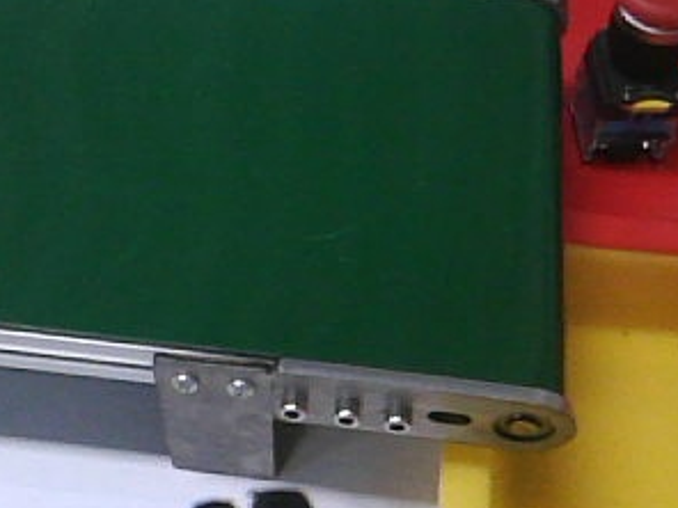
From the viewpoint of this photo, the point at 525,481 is 363 mm away.
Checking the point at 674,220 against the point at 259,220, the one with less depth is the point at 259,220.
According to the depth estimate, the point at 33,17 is 375 mm from the camera.
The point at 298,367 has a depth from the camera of 304 mm.
